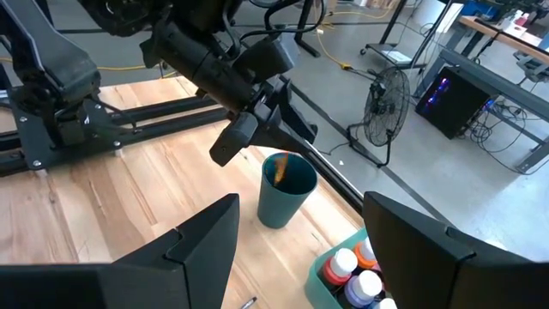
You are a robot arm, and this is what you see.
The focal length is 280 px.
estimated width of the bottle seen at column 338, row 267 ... 3.2 centimetres.
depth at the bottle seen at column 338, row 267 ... 32.2 centimetres.
